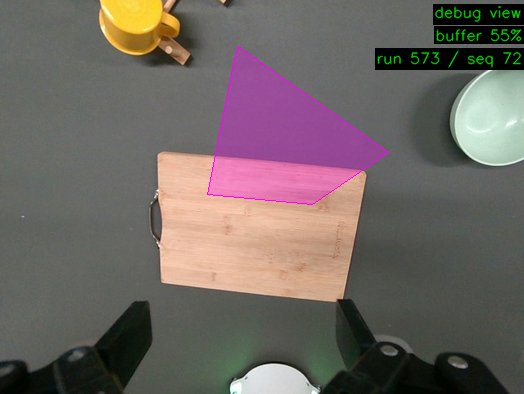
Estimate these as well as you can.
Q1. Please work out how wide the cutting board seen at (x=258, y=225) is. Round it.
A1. Approx. 33 cm.

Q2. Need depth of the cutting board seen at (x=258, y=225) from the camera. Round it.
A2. Approx. 53 cm.

